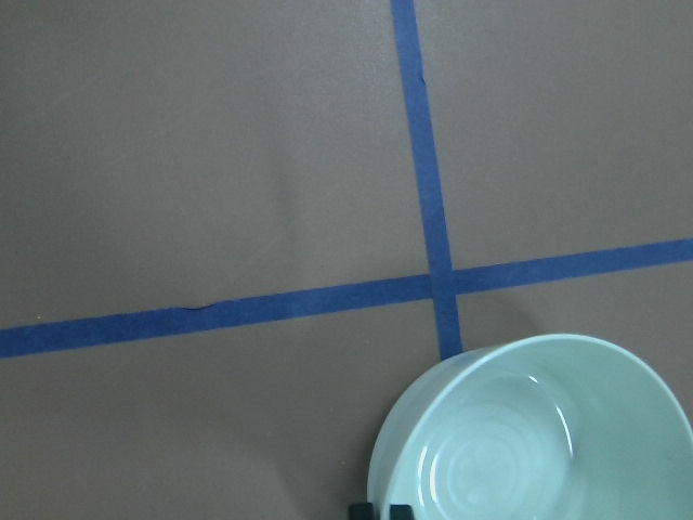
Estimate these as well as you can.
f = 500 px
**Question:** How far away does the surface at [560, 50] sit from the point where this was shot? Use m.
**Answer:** 0.213 m

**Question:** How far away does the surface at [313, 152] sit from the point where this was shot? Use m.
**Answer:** 0.192 m

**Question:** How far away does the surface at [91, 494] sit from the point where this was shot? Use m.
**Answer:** 0.174 m

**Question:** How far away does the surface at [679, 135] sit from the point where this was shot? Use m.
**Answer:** 0.224 m

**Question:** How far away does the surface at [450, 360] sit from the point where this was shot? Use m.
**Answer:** 0.198 m

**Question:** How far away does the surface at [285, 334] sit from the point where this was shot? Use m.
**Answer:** 0.189 m

